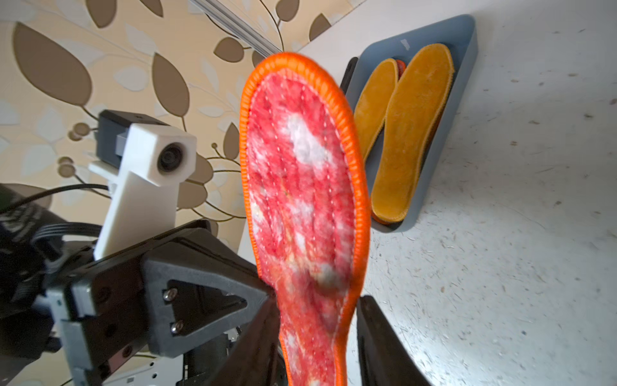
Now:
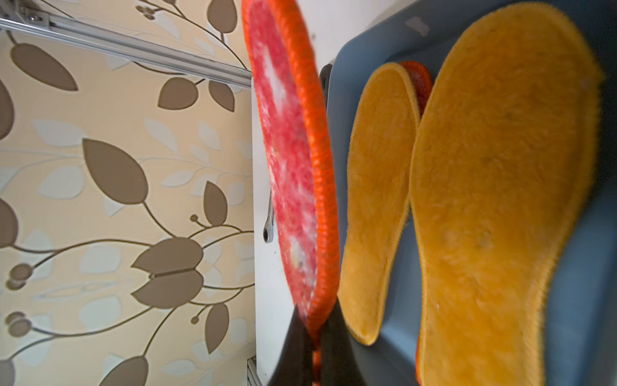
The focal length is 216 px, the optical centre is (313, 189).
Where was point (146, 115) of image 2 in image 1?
[203, 55]
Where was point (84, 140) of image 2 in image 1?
[155, 54]
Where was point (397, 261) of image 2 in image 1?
[370, 155]
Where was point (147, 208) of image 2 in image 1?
[184, 122]
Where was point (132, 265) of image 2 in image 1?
hidden
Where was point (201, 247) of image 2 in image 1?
[213, 170]
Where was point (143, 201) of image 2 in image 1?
[182, 116]
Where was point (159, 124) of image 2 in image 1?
[210, 65]
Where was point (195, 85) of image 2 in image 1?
[243, 49]
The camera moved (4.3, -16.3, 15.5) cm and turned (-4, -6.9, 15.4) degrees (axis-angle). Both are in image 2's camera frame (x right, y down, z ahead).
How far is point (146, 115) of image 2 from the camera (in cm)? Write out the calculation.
Same point in image 1: (203, 55)
Lens distortion: small, but non-square pixels can throw off triangulation
Depth ≈ 48.6 cm
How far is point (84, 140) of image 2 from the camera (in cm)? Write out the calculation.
Same point in image 1: (155, 54)
Lens distortion: small, but non-square pixels can throw off triangulation
Depth ≈ 43.1 cm
